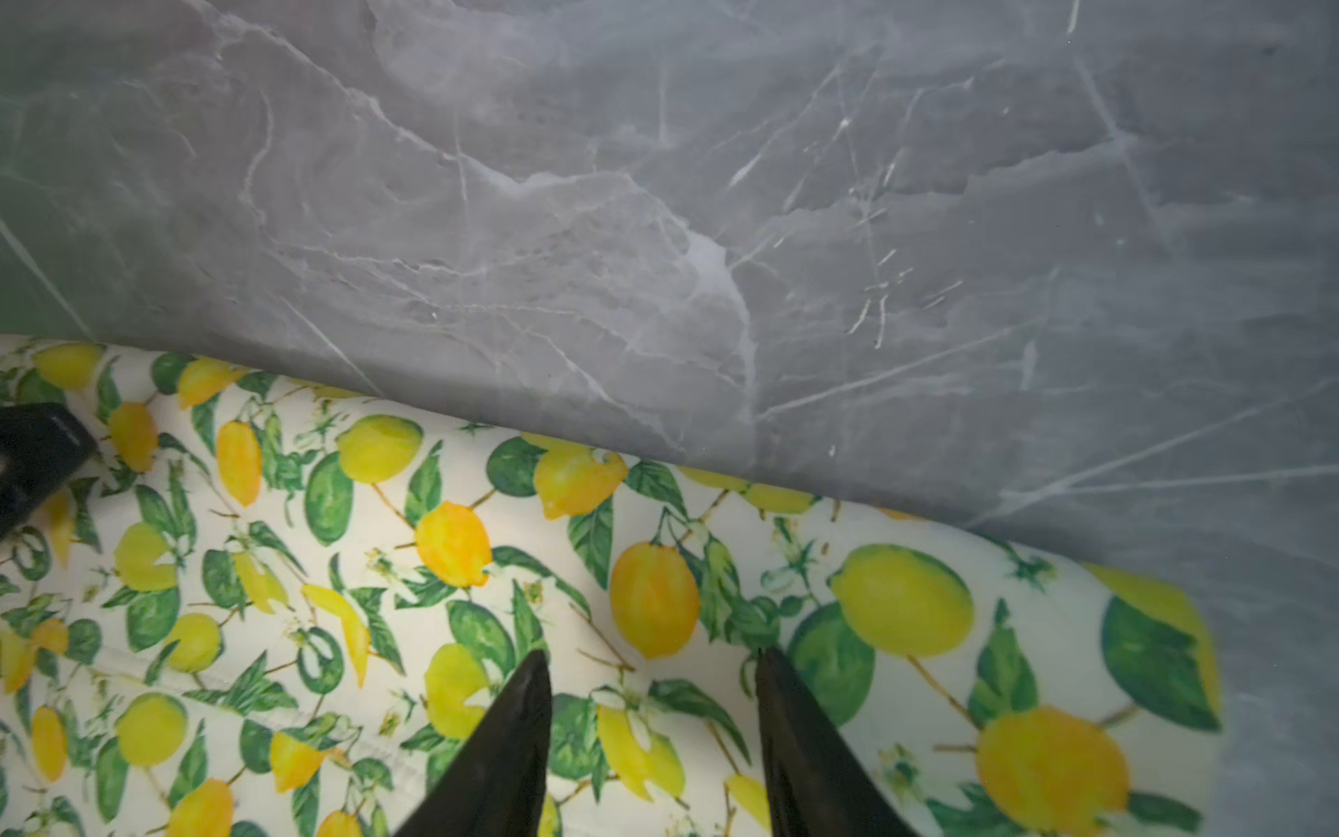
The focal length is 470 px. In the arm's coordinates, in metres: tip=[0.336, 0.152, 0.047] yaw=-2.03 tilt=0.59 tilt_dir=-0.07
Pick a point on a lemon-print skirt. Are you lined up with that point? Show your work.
Lemon-print skirt: at (286, 585)
Where the gripper would land: (672, 649)
Error right in the picture ≈ -0.120 m
Error up in the picture ≈ 0.003 m
Picture right, in the arm's axes = (cos(yaw), sin(yaw)) = (cos(-2.03), sin(-2.03)) = (-0.443, -0.896)
Picture up, in the arm's axes = (-sin(yaw), cos(yaw)) = (0.896, -0.443)
Move = error right × picture right + error up × picture up = -0.120 × (-0.443, -0.896) + 0.003 × (0.896, -0.443) = (0.056, 0.106) m
New position = tip + move = (0.336, 0.152) + (0.056, 0.106) = (0.392, 0.258) m
Length of the move = √(0.056² + 0.106²) = 0.120 m
Lined up (within 0.02 m)? 0.120 ≥ 0.02, so no
